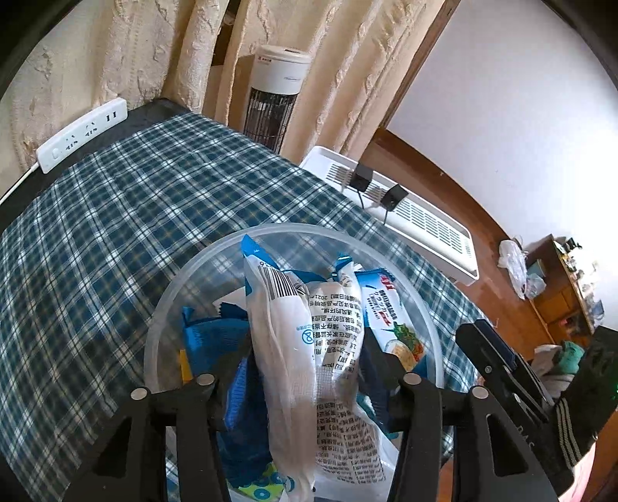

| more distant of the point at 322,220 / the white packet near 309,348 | the point at 322,220 |
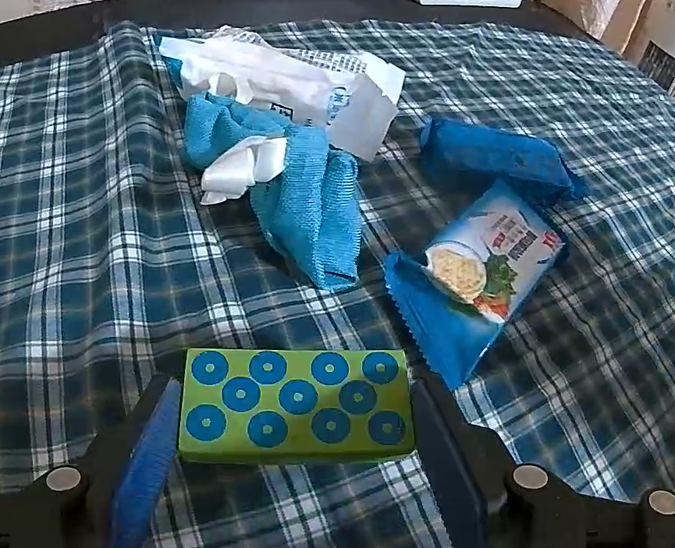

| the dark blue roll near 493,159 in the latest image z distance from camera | 23.6 cm |
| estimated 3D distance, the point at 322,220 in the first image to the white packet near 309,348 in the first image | 18.3 cm |
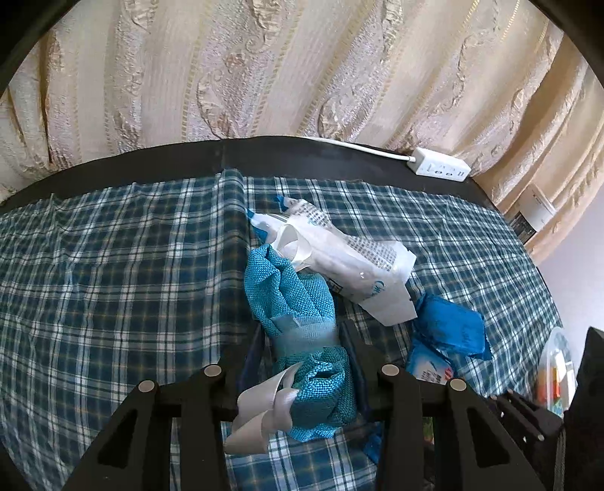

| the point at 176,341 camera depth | 13.5 cm |
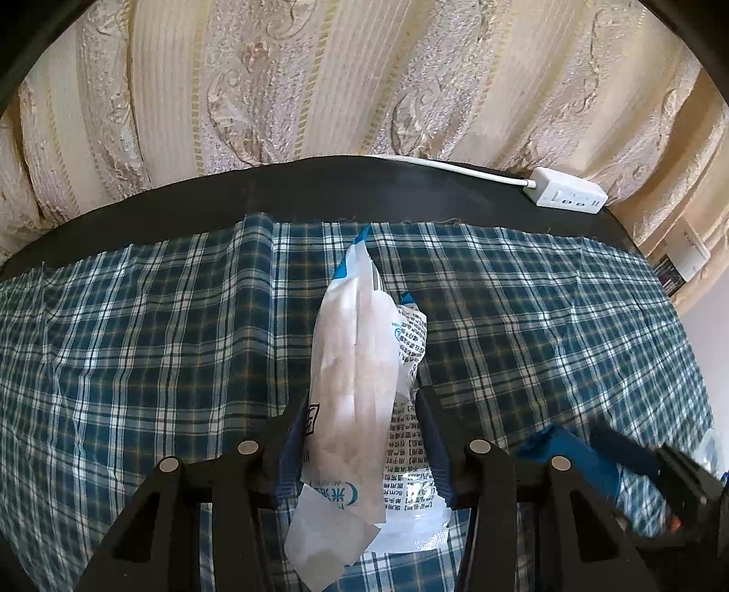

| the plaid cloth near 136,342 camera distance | 13.3 cm |
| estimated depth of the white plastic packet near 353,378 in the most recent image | 9.8 cm |
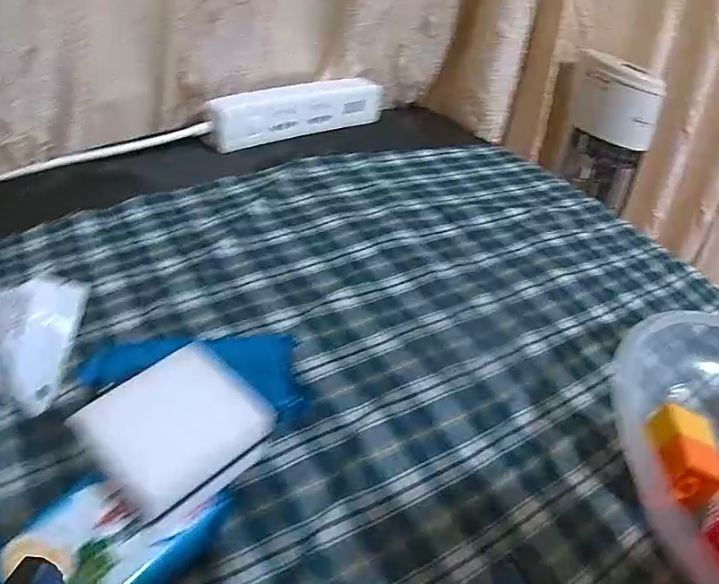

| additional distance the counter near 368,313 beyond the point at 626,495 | 8.1 cm |
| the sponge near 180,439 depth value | 15.8 cm |
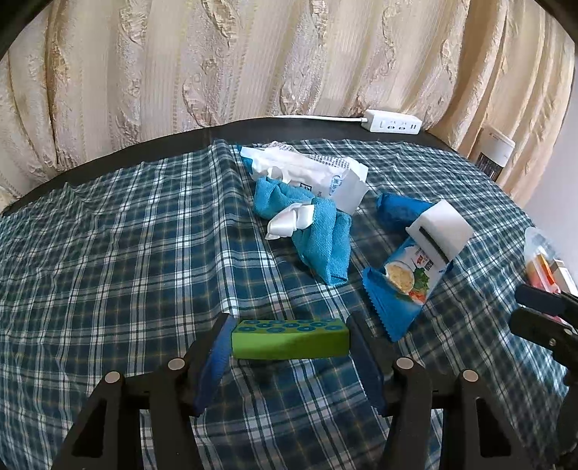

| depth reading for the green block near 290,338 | 10.5 cm |
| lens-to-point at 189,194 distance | 23.8 cm |
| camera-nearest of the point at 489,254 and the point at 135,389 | the point at 135,389 |
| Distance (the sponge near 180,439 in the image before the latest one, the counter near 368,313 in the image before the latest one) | 15.8 cm |
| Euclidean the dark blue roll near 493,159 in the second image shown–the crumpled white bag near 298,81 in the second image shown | 10.8 cm |
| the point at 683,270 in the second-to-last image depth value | 40.6 cm |
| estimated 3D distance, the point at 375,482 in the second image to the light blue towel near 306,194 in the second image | 9.9 cm |
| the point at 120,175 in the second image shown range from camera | 19.7 cm |
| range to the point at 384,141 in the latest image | 40.8 cm |
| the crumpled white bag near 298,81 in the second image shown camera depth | 22.7 cm |
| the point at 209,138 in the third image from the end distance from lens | 19.0 cm |
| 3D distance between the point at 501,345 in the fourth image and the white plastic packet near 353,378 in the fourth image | 11.4 cm |
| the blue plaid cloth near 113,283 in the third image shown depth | 14.2 cm |
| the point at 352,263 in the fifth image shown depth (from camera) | 33.8 cm |
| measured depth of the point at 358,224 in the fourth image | 20.6 cm |
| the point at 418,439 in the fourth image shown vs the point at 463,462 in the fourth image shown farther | the point at 418,439 in the fourth image shown |
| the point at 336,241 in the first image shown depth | 20.6 cm |
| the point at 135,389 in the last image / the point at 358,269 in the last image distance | 17.2 cm |
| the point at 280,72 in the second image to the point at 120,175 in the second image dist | 9.5 cm |
